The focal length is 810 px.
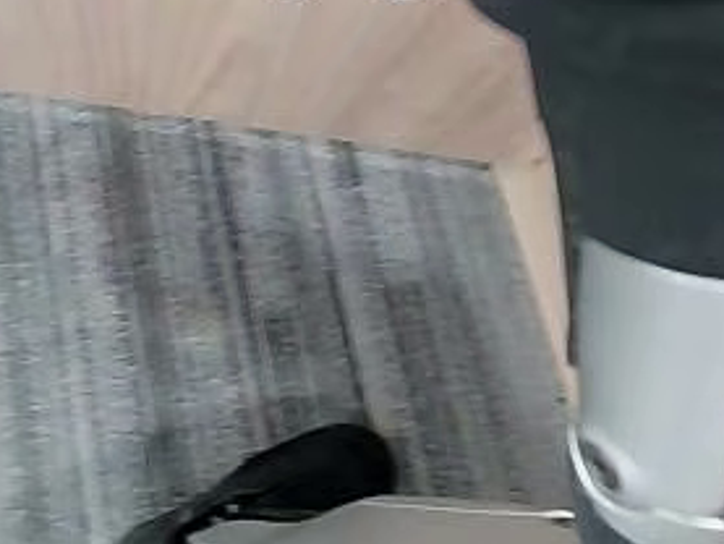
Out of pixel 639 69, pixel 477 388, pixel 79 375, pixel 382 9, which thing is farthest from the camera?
pixel 477 388

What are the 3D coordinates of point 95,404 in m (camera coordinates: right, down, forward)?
(-0.171, 0.085, 0.519)

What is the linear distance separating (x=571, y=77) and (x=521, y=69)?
41.1 cm

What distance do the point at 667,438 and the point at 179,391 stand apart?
1.595 ft

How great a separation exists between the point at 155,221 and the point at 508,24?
51.4cm

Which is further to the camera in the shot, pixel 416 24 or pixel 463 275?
pixel 463 275

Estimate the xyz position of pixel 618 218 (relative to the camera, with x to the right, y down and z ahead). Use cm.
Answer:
(2.0, -0.5, 6.8)

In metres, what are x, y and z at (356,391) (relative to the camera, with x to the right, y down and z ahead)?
(-0.006, 0.080, 0.579)

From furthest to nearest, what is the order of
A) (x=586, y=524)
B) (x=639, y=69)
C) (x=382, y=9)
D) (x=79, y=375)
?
1. (x=79, y=375)
2. (x=382, y=9)
3. (x=586, y=524)
4. (x=639, y=69)

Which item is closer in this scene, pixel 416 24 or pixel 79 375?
pixel 416 24

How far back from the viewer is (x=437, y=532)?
25.6cm

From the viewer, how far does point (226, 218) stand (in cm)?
57.1

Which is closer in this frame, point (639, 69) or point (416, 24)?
point (639, 69)

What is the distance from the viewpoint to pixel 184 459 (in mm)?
532

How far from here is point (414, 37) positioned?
0.422m

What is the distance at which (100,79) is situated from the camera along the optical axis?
0.474 m

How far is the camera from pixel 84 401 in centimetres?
51.7

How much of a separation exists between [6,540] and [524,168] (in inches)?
16.61

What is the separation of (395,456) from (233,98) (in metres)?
0.264

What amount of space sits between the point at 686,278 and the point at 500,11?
2.5cm

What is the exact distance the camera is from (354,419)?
0.574m

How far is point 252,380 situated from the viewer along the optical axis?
1.824 feet

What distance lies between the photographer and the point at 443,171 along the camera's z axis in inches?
24.88
